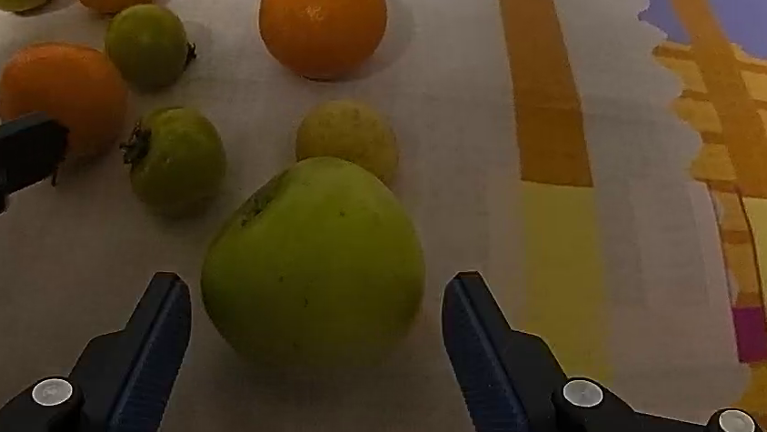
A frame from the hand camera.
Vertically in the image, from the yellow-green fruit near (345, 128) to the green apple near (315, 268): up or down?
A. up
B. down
B
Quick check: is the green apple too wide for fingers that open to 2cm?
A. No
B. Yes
B
